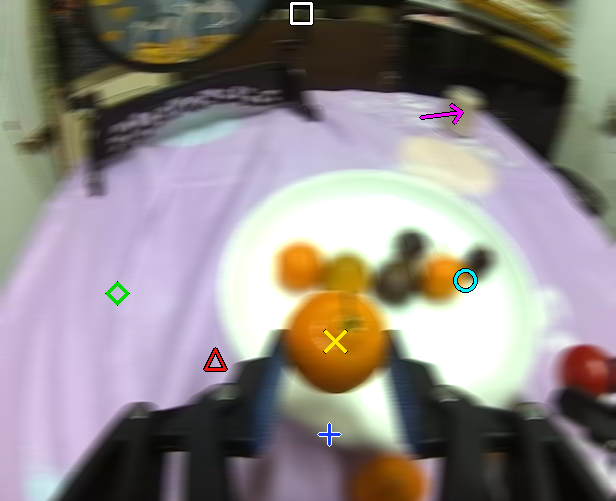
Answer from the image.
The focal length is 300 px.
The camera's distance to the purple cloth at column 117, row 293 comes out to 23.3cm.
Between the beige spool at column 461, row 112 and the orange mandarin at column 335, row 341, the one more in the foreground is the orange mandarin.
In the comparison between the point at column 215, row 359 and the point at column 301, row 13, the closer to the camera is the point at column 215, row 359.
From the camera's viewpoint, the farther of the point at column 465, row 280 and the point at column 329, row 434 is the point at column 465, row 280.
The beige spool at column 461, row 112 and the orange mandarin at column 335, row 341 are 50.6cm apart.
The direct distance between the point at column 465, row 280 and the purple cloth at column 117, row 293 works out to 30.7cm.
